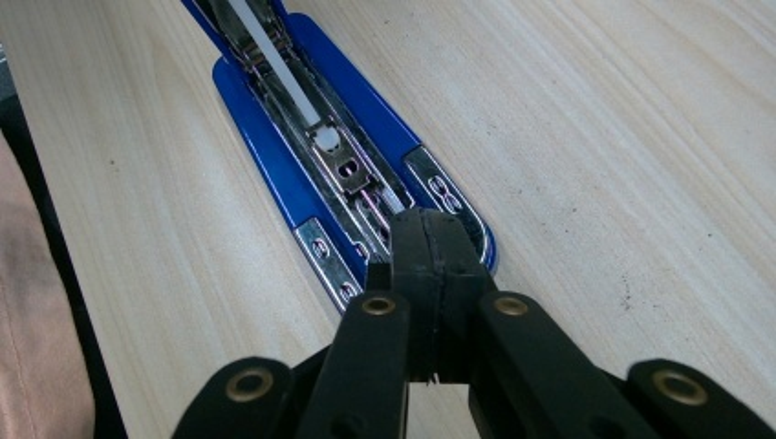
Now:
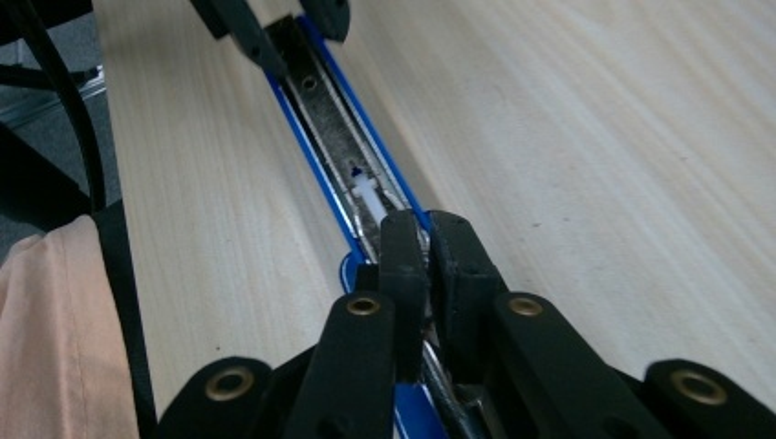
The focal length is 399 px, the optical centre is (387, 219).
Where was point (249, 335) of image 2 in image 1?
[141, 149]
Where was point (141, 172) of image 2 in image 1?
[21, 30]
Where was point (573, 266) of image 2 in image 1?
[420, 51]
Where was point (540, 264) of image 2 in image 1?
[392, 53]
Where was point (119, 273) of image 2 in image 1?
[17, 136]
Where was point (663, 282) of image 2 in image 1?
[492, 53]
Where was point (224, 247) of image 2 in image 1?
[112, 83]
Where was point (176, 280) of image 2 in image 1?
[69, 117]
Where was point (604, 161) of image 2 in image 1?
out of view
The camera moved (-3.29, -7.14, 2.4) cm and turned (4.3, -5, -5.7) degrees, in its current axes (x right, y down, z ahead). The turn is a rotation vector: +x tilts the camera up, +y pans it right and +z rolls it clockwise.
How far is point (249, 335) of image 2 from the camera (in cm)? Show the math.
Same point in image 1: (141, 149)
Lens distortion: small
With the camera's turn undone = (141, 149) rotated by (-4.3, 5, 5.7) degrees = (195, 161)
Disparity in y = 161 - 335 = -174 px
Pixels from centre = 161 - 219 = -58 px
Depth = (focal length * move down - pixels from centre * move ahead) / disparity = (399 * (-7.14) - (-58) * 2.4) / (-174) = (-2848.86 - (-139.2)) / (-174) = -2709.66 / (-174) = 15.6 cm
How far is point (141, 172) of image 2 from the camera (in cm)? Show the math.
Same point in image 1: (21, 30)
Lens distortion: small
With the camera's turn undone = (21, 30) rotated by (-4.3, 5, 5.7) degrees = (107, 47)
Disparity in y = 47 - 172 = -125 px
Pixels from centre = 47 - 219 = -172 px
Depth = (focal length * move down - pixels from centre * move ahead) / disparity = (399 * (-7.14) - (-172) * 2.4) / (-125) = (-2848.86 - (-412.8)) / (-125) = -2436.06 / (-125) = 19.5 cm
